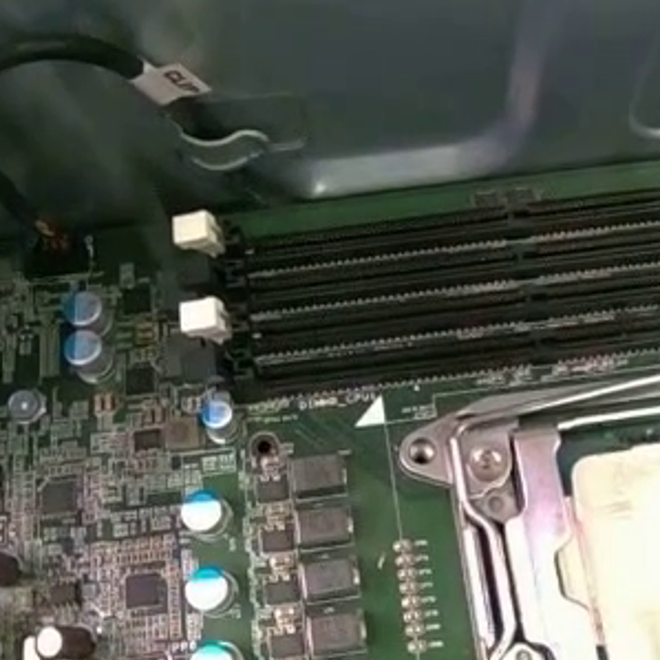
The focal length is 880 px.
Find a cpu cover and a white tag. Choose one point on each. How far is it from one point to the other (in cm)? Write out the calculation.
Cpu cover: pixel (504, 568), depth ~ 16.8 cm
White tag: pixel (177, 80), depth ~ 16.2 cm
Offset across the image ~ 11.0 cm
Depth offset = 16.8 - 16.2 = 0.6 cm
Straight-line distance = sqrt(offset across the image**2 + depth offset**2) = sqrt(11.0**2 + 0.6**2) = 11.0 cm
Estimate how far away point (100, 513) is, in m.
0.178
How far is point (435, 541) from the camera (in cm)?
17.5
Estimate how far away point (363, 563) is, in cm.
17.4
